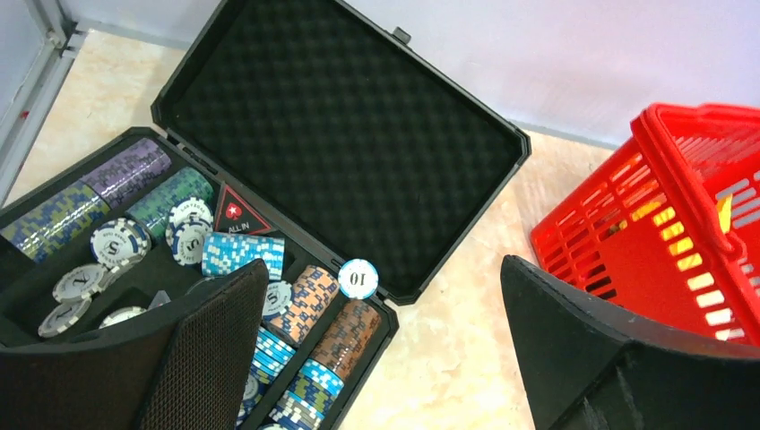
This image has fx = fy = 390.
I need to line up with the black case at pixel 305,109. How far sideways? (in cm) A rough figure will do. left by 8 cm
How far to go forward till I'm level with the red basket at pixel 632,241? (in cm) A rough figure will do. approx. 16 cm
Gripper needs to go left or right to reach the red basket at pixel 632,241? right
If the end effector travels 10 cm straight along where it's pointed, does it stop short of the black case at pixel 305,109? yes
